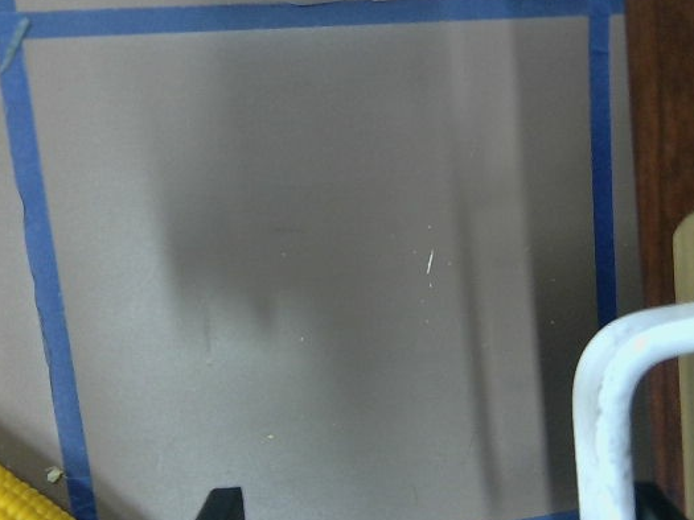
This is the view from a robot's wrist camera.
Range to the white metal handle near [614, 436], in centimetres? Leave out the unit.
14.3

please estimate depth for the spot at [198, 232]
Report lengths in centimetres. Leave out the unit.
26.1

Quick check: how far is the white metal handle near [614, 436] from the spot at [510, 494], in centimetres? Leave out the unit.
17.6

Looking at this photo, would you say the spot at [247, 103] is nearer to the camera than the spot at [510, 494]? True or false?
true

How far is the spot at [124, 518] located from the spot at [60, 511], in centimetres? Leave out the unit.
2.7

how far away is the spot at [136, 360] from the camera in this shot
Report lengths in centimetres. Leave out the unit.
26.7

